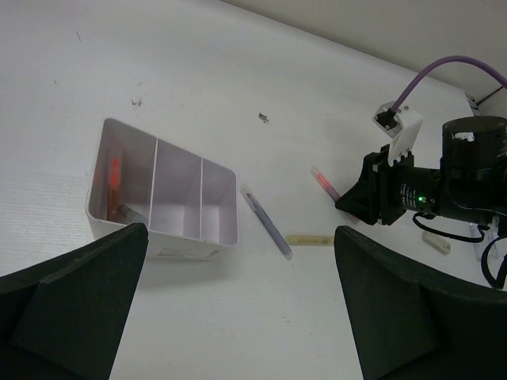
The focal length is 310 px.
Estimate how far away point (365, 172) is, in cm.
41.4
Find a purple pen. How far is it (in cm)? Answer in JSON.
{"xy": [267, 222], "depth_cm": 42.7}
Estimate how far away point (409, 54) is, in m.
0.733
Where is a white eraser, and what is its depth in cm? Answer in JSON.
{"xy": [435, 242], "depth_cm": 53.6}
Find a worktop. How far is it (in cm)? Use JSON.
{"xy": [197, 70], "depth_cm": 49.5}
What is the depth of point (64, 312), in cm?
8.5
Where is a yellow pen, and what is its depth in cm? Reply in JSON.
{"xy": [311, 240], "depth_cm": 44.7}
